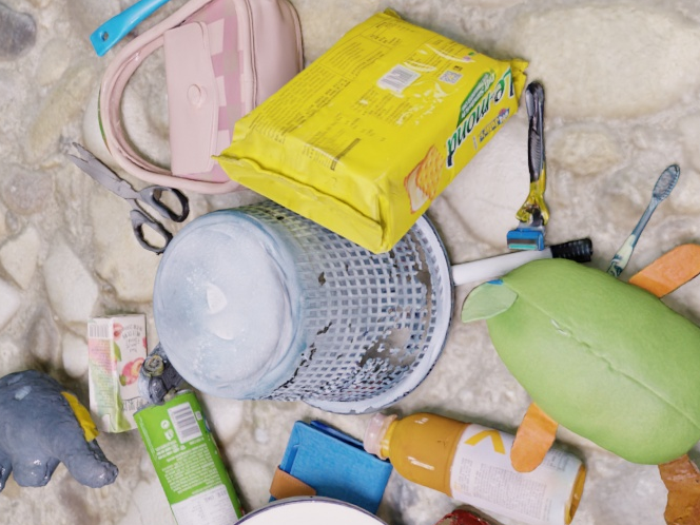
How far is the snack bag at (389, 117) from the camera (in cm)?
78.6
